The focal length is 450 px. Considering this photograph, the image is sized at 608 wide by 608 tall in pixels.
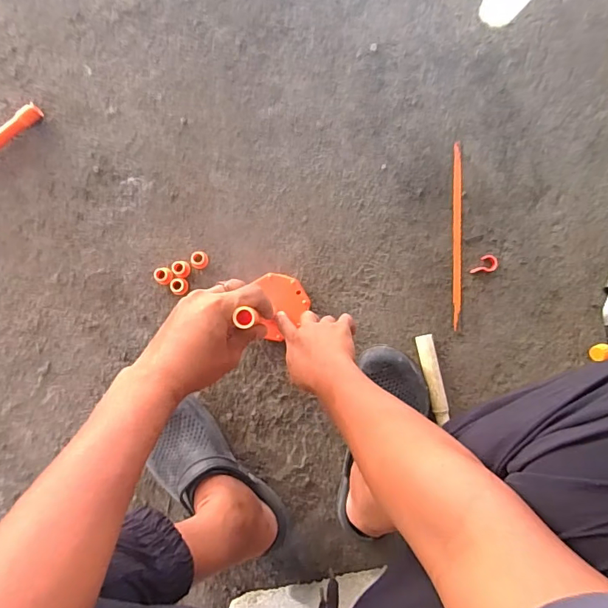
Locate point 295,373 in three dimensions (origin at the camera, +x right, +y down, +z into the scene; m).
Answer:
(-0.010, 0.084, 0.542)

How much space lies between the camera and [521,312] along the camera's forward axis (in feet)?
2.347

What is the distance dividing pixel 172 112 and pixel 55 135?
19.2 cm

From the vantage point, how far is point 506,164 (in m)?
0.723

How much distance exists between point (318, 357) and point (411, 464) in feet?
0.689

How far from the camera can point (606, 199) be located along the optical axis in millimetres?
717

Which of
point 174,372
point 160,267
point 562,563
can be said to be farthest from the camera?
point 160,267

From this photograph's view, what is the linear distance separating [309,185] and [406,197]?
15.8 cm

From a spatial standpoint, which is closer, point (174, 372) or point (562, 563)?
point (562, 563)

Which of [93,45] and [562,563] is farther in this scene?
[93,45]

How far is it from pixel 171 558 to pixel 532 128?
31.14 inches

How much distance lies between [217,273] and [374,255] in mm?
254

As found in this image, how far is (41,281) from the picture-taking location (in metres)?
0.716

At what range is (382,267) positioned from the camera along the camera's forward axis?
0.722 meters

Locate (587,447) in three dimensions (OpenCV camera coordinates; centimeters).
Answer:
(17.6, 8.9, 27.8)

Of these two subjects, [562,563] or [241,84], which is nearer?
[562,563]

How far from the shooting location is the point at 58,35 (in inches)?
28.76

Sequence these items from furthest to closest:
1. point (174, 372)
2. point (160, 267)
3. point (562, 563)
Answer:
1. point (160, 267)
2. point (174, 372)
3. point (562, 563)

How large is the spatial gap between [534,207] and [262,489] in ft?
2.013

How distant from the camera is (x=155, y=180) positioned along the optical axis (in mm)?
724

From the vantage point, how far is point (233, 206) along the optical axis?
72.5 centimetres

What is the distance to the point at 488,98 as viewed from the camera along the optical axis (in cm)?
72.6

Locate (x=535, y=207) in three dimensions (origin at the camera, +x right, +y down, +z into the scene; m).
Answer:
(0.373, -0.156, 0.718)
